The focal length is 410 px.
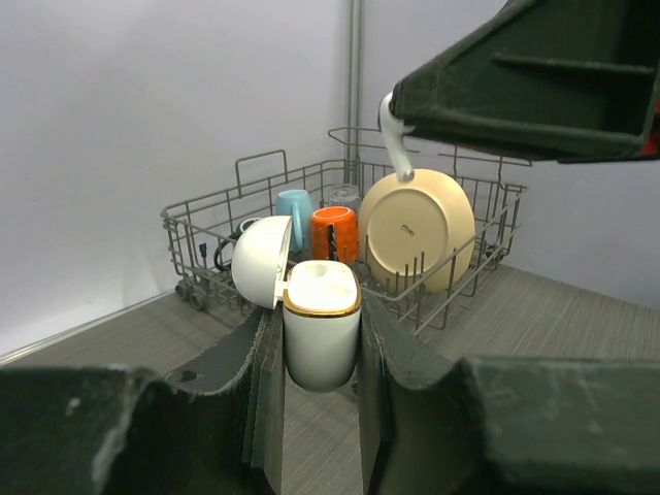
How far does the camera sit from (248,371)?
7.6 centimetres

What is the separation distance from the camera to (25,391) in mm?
33

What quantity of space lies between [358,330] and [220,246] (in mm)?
587

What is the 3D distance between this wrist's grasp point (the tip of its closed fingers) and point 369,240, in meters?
0.517

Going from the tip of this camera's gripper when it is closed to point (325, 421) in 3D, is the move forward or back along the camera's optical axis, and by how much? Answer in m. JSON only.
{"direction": "forward", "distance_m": 0.314}

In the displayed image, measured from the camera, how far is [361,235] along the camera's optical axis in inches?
26.84

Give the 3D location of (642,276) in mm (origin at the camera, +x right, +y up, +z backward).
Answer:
(550, -48, -706)

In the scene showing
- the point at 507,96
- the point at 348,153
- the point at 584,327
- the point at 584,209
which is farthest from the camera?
the point at 348,153

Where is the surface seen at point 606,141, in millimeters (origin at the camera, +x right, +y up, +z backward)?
(89, 35, -129)

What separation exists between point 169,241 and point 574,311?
2.233 feet

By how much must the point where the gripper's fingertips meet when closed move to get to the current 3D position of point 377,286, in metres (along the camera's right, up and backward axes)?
(0.081, -0.042, -0.527)

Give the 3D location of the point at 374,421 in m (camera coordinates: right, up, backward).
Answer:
(0.009, -0.034, -0.080)

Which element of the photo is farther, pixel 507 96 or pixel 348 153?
pixel 348 153

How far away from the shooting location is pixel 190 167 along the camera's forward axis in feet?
2.357

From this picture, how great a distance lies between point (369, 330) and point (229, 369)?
0.039 metres

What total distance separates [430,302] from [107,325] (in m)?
0.521

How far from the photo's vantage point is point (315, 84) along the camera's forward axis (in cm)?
88.4

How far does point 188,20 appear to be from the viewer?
0.645 m

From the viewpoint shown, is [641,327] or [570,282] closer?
[641,327]

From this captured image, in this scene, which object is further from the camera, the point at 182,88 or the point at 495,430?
the point at 182,88

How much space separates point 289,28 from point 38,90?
46.1 centimetres

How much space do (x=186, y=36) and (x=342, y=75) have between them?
0.396 meters

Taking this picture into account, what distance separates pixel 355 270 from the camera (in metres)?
0.710

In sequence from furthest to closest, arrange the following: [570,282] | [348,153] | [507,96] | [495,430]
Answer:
[348,153] > [570,282] > [507,96] > [495,430]

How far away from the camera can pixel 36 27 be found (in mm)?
509

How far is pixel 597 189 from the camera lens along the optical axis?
2.320 feet

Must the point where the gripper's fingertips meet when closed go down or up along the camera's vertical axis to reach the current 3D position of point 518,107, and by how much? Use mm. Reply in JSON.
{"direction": "up", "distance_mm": 66}
